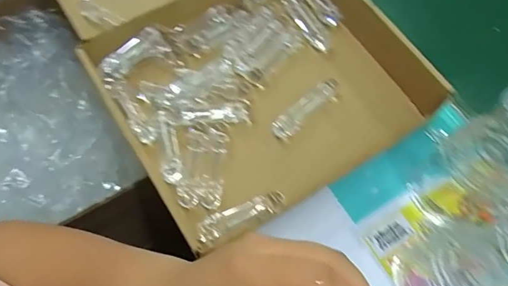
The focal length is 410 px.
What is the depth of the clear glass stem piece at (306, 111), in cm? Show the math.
Endpoints: (274, 136), (337, 82)
True size ≈ 9.4 cm
Apparent size = sqrt((337 - 274)^2 + (136 - 82)^2) = 83 px
Depth = focal length * true size / apparent size = 410 * 9.4 / 83 = 46.4 cm
